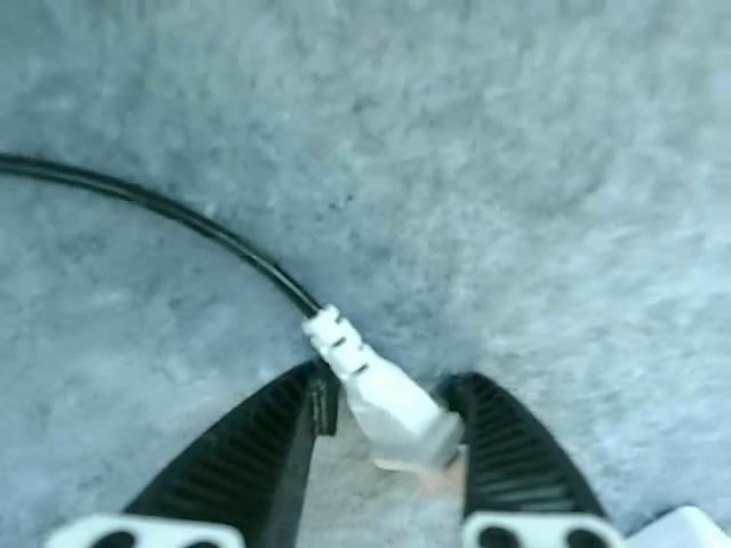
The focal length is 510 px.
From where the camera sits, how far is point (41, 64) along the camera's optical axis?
0.10 m

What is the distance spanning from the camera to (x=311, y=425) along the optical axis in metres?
0.11

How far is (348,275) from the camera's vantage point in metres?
0.12

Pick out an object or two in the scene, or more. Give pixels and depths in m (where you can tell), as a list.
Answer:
- black cord [171,211]
- white plug [394,413]: 0.114 m

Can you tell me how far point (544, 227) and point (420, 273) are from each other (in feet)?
0.10

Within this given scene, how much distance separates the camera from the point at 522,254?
117mm

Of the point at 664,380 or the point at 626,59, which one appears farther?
the point at 664,380

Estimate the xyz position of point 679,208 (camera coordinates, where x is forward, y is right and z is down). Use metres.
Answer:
(0.113, 0.065, -0.015)

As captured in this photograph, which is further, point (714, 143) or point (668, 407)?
point (668, 407)

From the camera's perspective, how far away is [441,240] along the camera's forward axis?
115 mm

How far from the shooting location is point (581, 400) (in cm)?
13.6

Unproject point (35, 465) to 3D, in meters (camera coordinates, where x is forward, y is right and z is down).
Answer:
(0.133, -0.089, 0.049)

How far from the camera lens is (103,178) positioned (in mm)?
102

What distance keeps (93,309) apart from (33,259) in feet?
0.05

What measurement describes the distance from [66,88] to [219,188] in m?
0.03

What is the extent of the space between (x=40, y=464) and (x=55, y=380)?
1.14 inches

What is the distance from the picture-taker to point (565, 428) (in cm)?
14.0

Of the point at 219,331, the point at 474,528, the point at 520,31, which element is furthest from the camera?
the point at 219,331
